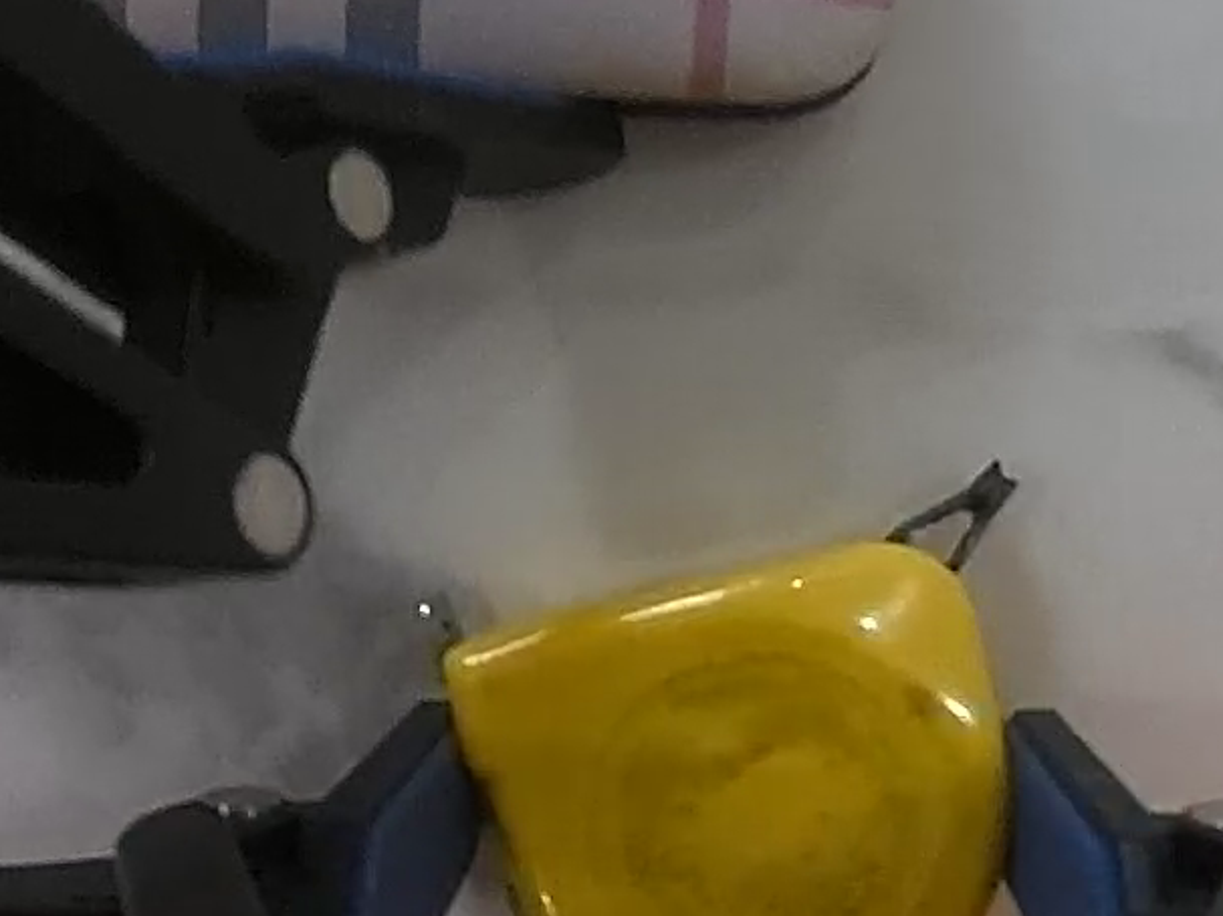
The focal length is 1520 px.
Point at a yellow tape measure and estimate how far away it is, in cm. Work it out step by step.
Location: (743, 818)
Opposite edges: (504, 867), (1005, 750)
Apparent size = √((1005 - 504)² + (867 - 750)²) = 514 px
Physical size ≈ 4.5 cm
Distance = focal length × physical size / apparent size = 1520 × 4.5 / 514 = 13.3 cm
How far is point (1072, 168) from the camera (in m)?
0.18
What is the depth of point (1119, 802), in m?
0.11
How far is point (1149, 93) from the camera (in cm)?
18.4
